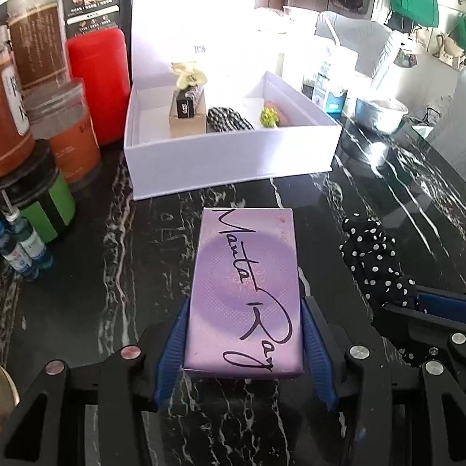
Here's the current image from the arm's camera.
Is the red canister closer to the right or left edge of the photo? Answer: left
Panning which way, right or left, would bring the red canister through the centre of the view before it exits? Answer: left
